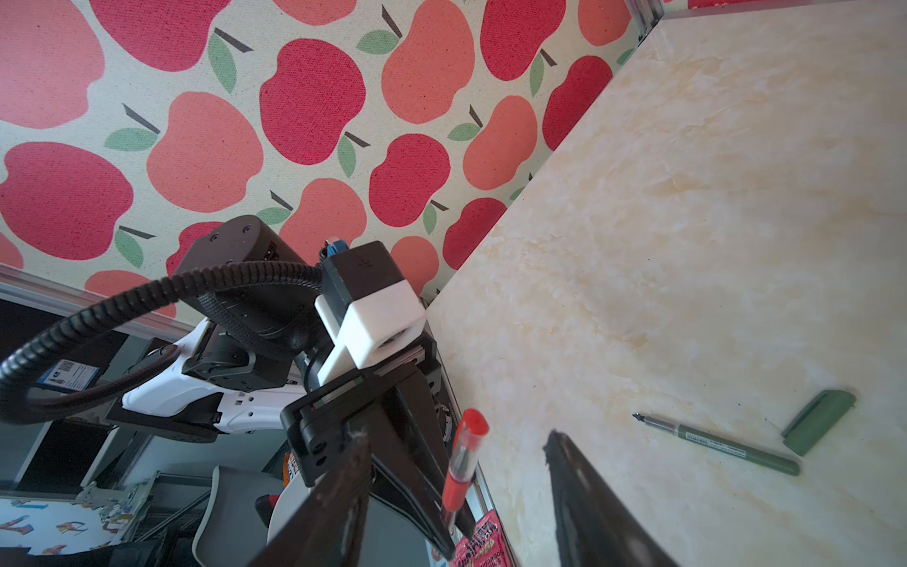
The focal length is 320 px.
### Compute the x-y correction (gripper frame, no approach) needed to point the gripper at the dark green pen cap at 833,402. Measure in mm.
295 millimeters right, then 111 millimeters down

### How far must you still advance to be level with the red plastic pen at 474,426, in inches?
0.6 inches

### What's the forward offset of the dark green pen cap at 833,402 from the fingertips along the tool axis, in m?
0.112 meters

